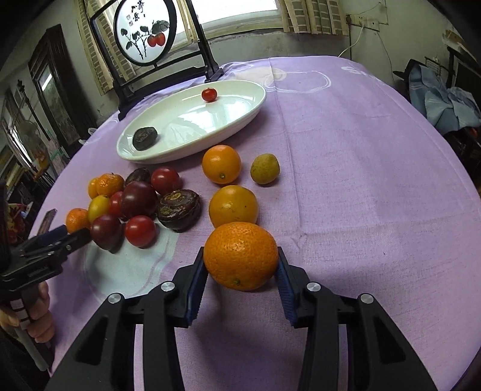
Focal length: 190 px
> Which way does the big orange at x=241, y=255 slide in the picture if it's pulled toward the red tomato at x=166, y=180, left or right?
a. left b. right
a
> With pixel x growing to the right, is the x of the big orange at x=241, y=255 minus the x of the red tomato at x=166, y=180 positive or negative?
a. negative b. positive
b
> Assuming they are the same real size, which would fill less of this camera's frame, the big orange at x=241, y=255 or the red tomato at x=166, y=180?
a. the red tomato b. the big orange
a
